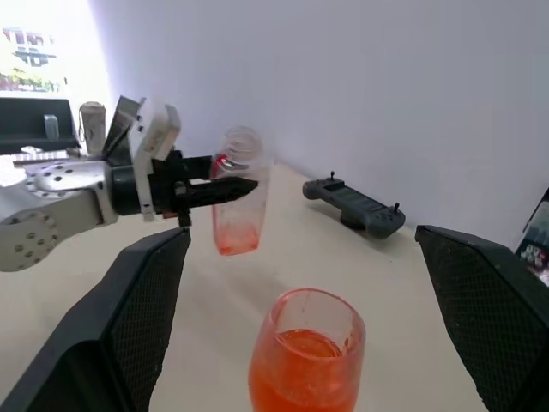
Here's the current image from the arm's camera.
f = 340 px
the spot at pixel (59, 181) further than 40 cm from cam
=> No.
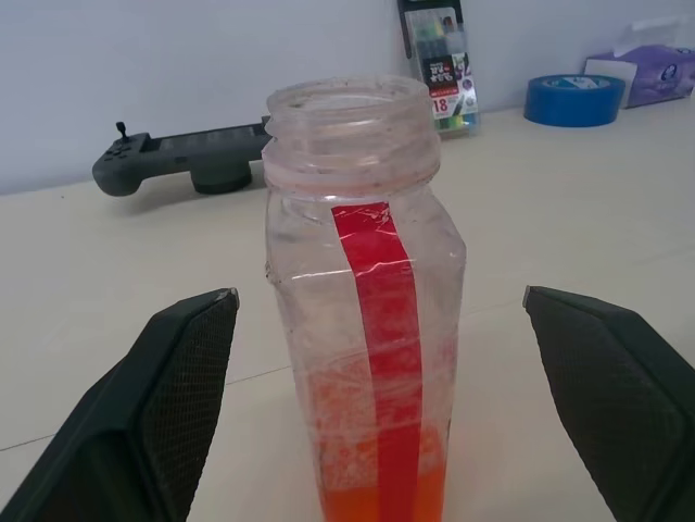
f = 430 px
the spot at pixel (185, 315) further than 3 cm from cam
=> Yes.
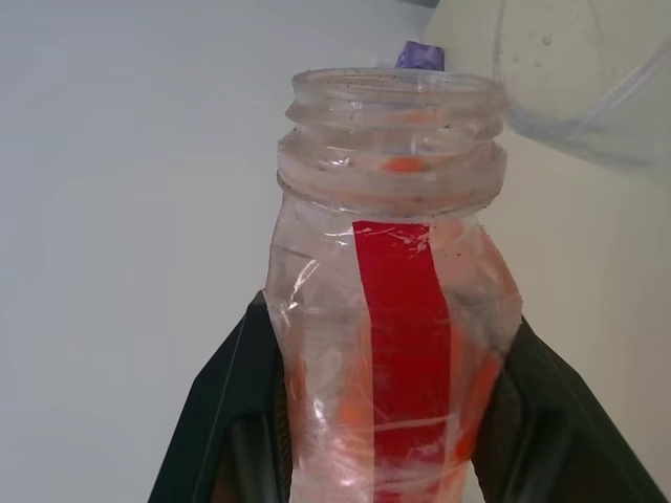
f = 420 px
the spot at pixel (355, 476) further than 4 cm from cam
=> Yes.
